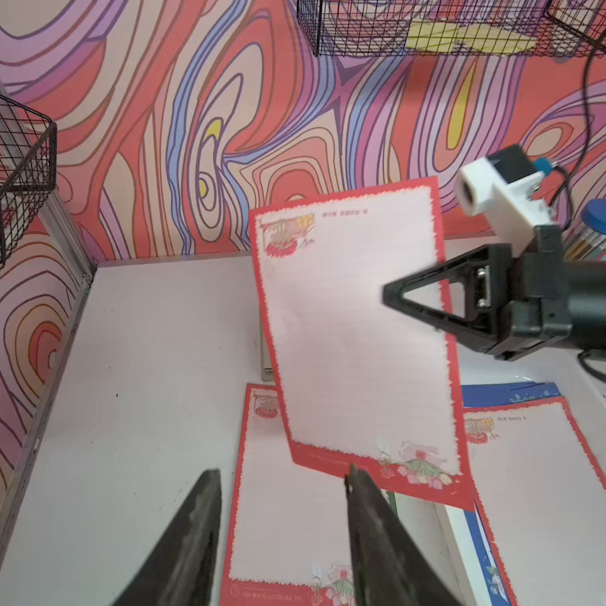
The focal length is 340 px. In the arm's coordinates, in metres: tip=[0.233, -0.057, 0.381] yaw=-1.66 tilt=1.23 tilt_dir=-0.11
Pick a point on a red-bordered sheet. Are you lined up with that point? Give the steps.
Red-bordered sheet: at (365, 367)
Spot straight below the gripper: (271, 603)
Gap right in the picture ≈ 0.077 m
Gap up in the picture ≈ 0.129 m
Picture right, in the arm's axes = (cos(yaw), sin(yaw)) = (cos(-1.66), sin(-1.66)) = (-0.089, -0.996)
Picture up, in the arm's axes = (-sin(yaw), cos(yaw)) = (0.996, -0.089)
Move = gap right * picture right + gap up * picture up = 0.077 * (-0.089, -0.996) + 0.129 * (0.996, -0.089) = (0.122, -0.088) m
Target = tip + move = (0.233, -0.057) + (0.122, -0.088) = (0.355, -0.145) m
Distance to move = sqrt(0.122^2 + (-0.088)^2) = 0.150 m
Lined up (within 0.02 m)? 0.150 >= 0.02, so no
